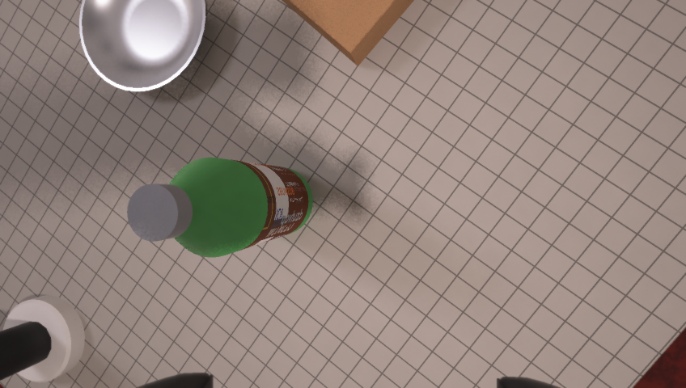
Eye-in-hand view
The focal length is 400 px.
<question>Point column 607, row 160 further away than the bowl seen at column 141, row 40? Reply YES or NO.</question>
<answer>NO</answer>
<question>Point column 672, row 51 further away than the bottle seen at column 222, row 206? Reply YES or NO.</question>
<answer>YES</answer>
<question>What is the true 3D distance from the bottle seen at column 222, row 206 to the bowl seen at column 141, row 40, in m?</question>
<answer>approximately 0.279 m</answer>
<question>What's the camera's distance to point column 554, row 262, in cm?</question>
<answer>approximately 33.8 cm</answer>
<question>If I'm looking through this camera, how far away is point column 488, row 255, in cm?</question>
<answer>approximately 34.9 cm</answer>
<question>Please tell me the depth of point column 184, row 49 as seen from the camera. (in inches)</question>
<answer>approximately 15.8 in</answer>
